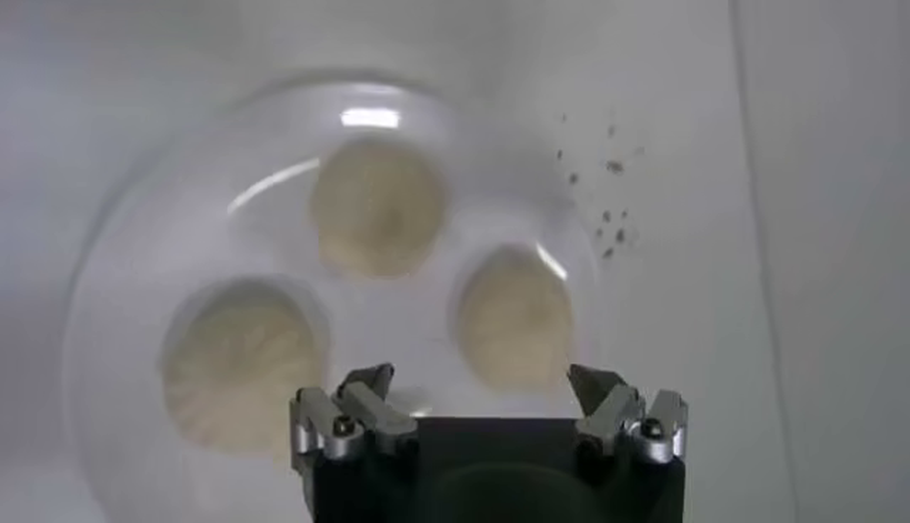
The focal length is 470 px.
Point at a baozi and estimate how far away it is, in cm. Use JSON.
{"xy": [514, 319], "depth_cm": 33.5}
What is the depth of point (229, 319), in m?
0.246
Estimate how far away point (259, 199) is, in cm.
27.9
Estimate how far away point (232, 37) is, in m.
0.292
